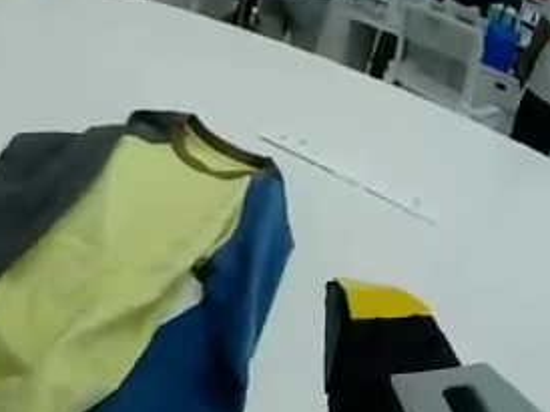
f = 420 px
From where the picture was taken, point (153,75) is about 714 mm away.
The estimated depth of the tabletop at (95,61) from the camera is 700 mm.
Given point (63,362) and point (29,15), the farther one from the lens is point (29,15).
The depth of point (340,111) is 816 mm.
